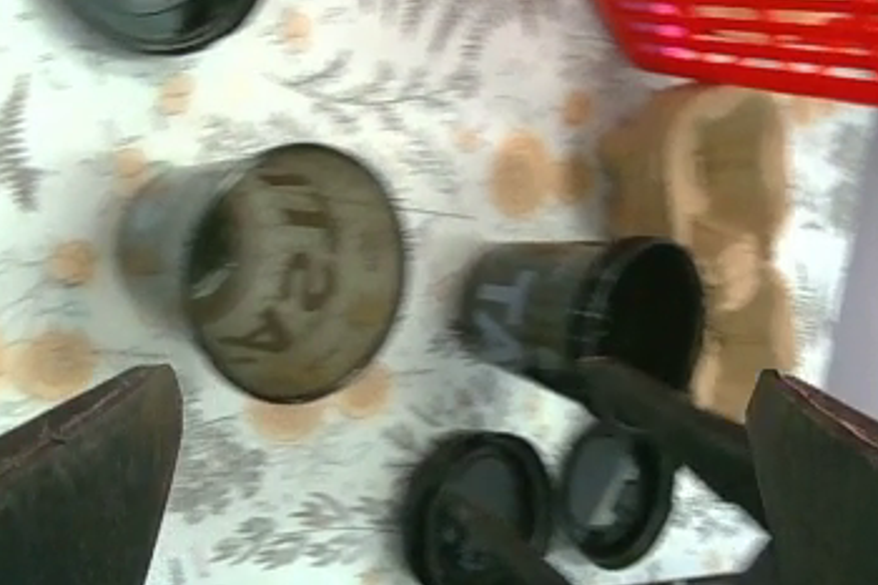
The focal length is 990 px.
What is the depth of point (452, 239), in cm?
49.8
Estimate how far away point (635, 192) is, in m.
0.518
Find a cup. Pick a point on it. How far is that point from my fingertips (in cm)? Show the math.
Where the fingertips would meet: at (465, 397), depth ~ 14.9 cm
Cup: at (548, 307), depth ~ 43.9 cm
Forward = object depth - fingertip depth = 43.9 - 14.9 = 29.0 cm
Right of the fingertips ~ 3.4 cm
Down from the fingertips ~ -0.5 cm
Distance = sqrt(forward**2 + right**2 + down**2) = sqrt(29.0**2 + 3.4**2 + (-0.5)**2) = 29.2 cm
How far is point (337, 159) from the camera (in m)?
0.344
